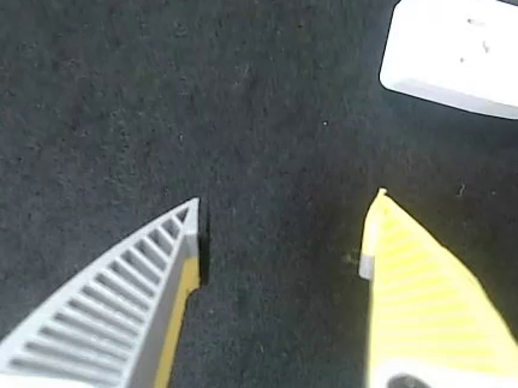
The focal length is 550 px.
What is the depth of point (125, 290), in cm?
9.5
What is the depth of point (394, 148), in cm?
17.2
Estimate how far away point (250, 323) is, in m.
0.167
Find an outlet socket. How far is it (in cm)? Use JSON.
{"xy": [480, 48], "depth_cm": 15.5}
